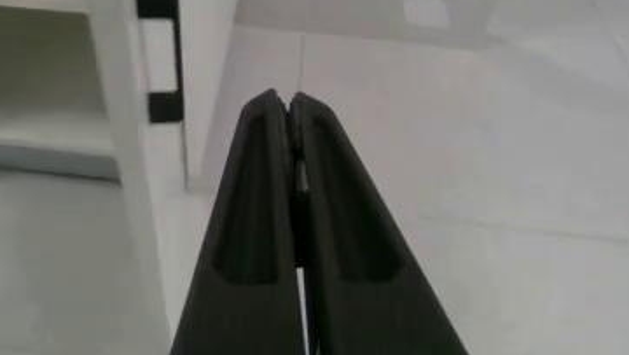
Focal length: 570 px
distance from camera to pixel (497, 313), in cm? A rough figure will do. around 97 cm
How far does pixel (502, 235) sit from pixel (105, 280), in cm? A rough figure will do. around 69 cm
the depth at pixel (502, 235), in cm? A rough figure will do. around 107 cm
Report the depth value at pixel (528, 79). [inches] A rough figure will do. around 52 in
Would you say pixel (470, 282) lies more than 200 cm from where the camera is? no
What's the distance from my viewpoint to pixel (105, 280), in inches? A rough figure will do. around 36 in
